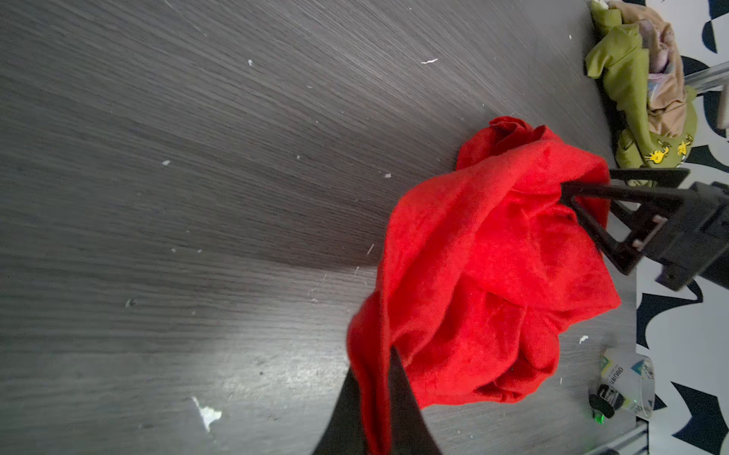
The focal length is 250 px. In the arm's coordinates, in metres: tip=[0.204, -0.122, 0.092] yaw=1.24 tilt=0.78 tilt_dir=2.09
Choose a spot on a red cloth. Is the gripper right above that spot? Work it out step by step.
Red cloth: at (492, 272)
Spot straight below the gripper: (299, 312)
Error right in the picture: about 0.124 m
Error up in the picture: about 0.021 m
Picture right, in the arm's axes = (cos(yaw), sin(yaw)) = (cos(1.24), sin(1.24)) = (0.325, 0.946)
Picture up, in the arm's axes = (-sin(yaw), cos(yaw)) = (-0.946, 0.325)
Move = error right * picture right + error up * picture up = 0.124 * (0.325, 0.946) + 0.021 * (-0.946, 0.325) = (0.020, 0.124) m
Target = tip + move = (0.204, -0.122) + (0.020, 0.124) = (0.224, 0.002) m
Length of the move = sqrt(0.020^2 + 0.124^2) = 0.126 m
Lined up (within 0.02 m)? 0.126 >= 0.02, so no
